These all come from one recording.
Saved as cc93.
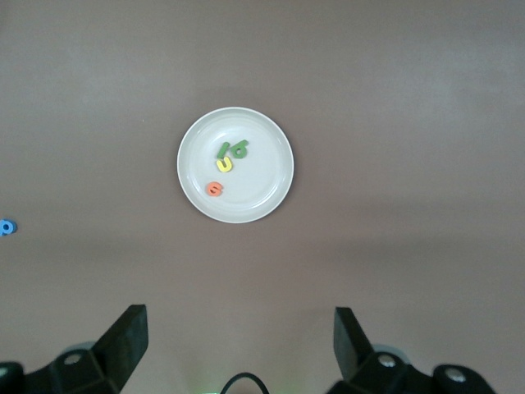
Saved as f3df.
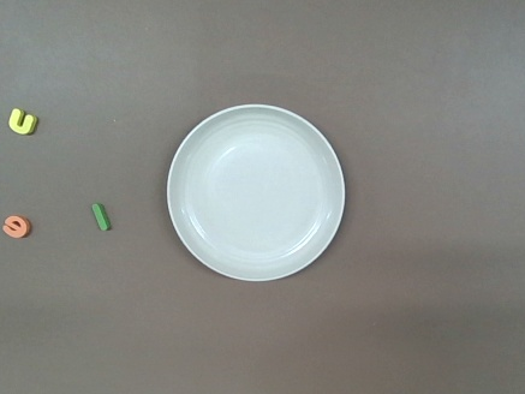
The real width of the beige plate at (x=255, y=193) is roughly 20 cm.
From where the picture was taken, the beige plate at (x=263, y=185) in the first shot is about 57 cm away.
